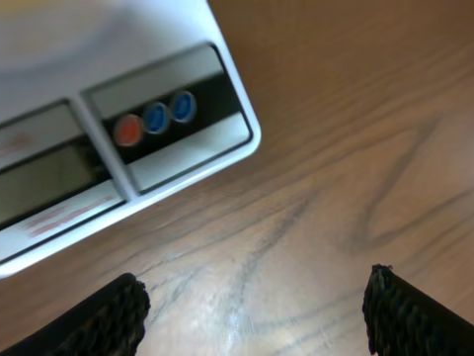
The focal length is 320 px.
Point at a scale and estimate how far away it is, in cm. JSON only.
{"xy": [83, 133], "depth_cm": 14.8}
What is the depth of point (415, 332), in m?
0.073
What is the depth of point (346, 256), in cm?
21.3
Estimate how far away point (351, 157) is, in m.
0.210
